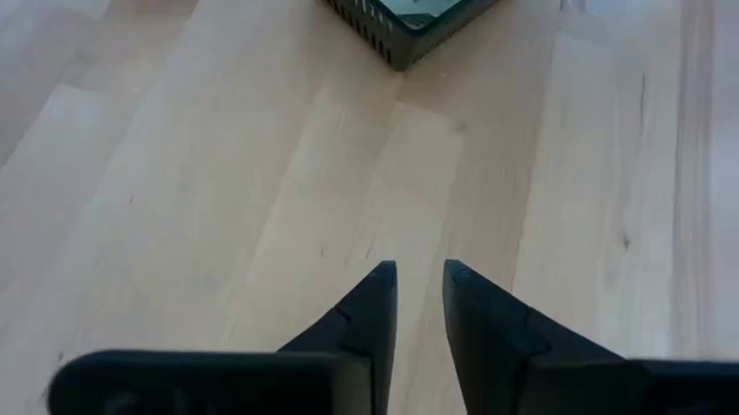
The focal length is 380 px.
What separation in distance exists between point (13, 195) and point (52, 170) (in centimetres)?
2.1

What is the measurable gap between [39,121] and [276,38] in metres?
0.141

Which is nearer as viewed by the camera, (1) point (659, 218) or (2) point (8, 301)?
(2) point (8, 301)

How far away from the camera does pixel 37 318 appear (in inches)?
7.00

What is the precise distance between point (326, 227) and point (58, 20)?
0.209 meters

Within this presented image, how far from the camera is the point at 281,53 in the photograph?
0.770 feet

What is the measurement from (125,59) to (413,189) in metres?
0.190

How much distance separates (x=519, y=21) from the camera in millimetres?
263

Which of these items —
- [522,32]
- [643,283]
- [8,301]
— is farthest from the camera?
[522,32]

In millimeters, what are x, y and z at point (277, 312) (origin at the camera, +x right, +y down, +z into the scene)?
(-48, 52, 190)

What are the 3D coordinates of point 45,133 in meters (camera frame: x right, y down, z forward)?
(-0.181, -0.043, 0.204)

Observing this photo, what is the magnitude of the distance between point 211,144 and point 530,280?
19.6 cm

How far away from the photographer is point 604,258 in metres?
0.217

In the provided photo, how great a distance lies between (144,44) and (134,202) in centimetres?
10.3

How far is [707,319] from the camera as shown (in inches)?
8.37

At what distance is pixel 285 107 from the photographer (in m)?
0.224

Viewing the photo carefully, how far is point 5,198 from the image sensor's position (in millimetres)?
192

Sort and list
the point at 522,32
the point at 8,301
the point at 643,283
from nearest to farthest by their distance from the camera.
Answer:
the point at 8,301 < the point at 643,283 < the point at 522,32

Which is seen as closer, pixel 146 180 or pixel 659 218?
pixel 146 180

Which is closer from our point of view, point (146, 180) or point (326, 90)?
point (146, 180)

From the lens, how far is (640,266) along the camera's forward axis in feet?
0.714

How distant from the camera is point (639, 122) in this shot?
248 millimetres

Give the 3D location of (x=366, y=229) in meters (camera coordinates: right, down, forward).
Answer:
(-0.003, 0.010, 0.208)
